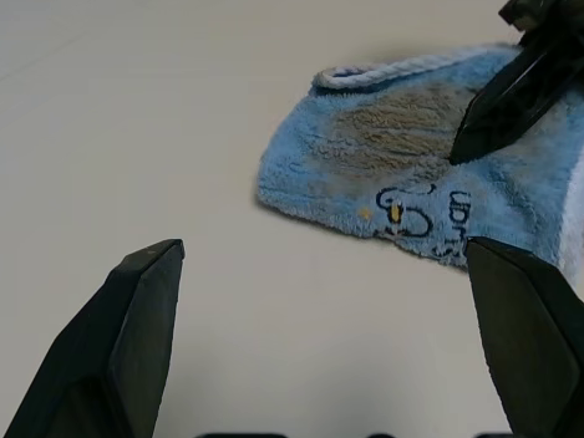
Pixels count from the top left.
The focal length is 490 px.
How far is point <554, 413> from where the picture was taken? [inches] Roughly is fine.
Its depth is about 3 inches.
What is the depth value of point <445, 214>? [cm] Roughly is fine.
Roughly 27 centimeters from the viewpoint.
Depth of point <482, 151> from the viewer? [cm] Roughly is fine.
About 29 centimeters.
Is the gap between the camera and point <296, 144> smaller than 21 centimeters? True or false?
false
